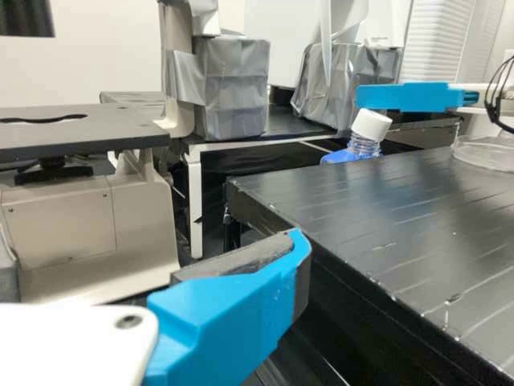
**Looking at the picture, is the black platform @ 409,231 down or up from the white cap @ 372,125? Just say which.
Options: up | down**
down

**Is the white cap @ 372,125 narrow enough for the robot's fingers, which open to 60 mm?
Options: No | Yes**
Yes

**With the black platform @ 409,231 as the destination, does the white cap @ 372,125 travel closer to the camera or farther from the camera?
Options: farther | closer**
closer

